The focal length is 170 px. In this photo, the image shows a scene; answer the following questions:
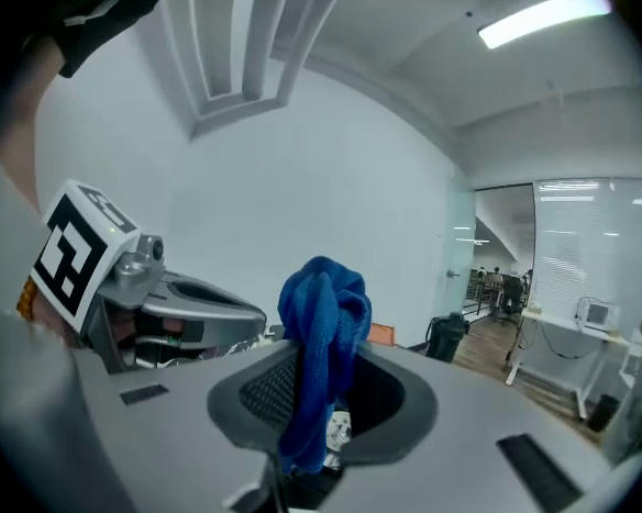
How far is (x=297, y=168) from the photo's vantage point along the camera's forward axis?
3.372ft

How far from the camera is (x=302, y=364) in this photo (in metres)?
0.09

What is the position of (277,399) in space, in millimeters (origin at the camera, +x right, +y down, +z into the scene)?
(-24, 75, 70)

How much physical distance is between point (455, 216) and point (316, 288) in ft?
8.04

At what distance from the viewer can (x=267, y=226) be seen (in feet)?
3.25

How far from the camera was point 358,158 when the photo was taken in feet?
3.93

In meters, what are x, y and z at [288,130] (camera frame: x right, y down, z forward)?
(-0.227, -0.869, 0.980)

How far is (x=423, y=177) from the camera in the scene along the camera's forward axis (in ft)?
4.94

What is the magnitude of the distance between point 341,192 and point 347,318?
118.3 cm

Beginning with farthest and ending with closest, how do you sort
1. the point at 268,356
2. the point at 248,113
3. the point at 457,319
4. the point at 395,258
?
the point at 395,258
the point at 248,113
the point at 457,319
the point at 268,356

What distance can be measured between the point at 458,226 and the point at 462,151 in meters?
1.23

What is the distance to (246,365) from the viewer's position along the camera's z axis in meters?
0.07

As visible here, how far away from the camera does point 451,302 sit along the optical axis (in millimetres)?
1799

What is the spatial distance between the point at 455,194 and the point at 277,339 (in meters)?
2.51

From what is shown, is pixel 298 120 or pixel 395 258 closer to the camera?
pixel 298 120

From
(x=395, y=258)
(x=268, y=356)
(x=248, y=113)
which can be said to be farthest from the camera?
(x=395, y=258)

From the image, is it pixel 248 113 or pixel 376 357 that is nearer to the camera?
pixel 376 357

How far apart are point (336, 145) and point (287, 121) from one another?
15.67 inches

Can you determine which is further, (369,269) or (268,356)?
(369,269)

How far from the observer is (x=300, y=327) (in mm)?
96

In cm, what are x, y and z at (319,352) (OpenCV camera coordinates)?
(-0.1, 5.1, 8.1)

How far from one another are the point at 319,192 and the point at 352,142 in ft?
1.78

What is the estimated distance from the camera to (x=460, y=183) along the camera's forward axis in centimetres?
175.7
